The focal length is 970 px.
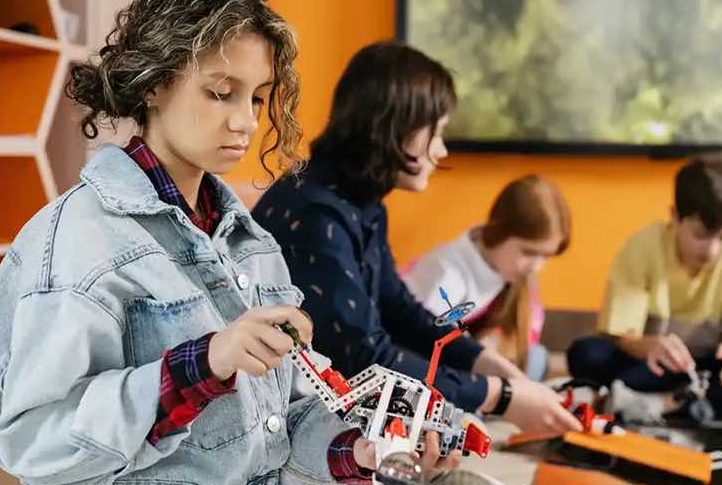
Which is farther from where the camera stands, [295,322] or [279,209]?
[279,209]

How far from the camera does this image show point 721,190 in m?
2.18

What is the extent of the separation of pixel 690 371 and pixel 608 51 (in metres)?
1.11

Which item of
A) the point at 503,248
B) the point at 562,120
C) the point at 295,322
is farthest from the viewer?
the point at 562,120

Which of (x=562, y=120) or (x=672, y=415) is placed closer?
(x=672, y=415)

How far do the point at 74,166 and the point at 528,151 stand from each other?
1.30 m

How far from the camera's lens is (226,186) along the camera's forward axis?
1.06 m

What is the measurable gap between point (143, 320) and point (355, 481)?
30cm

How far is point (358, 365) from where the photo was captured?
1368 millimetres

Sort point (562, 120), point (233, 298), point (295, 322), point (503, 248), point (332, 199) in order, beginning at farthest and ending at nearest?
point (562, 120)
point (503, 248)
point (332, 199)
point (233, 298)
point (295, 322)

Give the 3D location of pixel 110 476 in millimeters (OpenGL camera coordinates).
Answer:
(-225, -210, -866)

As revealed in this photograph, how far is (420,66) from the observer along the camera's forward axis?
1.49 m

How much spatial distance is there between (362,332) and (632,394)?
102 centimetres

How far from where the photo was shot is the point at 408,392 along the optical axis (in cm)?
88

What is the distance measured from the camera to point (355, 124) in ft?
4.86

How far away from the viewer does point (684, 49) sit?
281 centimetres

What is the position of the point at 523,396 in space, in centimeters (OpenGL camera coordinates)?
(24, -23, -145)

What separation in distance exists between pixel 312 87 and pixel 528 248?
3.60ft

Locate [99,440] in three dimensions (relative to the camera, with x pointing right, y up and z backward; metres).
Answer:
(-0.22, -0.16, -0.80)

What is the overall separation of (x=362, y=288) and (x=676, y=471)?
27.8 inches

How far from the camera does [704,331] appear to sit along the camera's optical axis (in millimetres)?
2328

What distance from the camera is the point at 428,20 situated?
9.49 ft
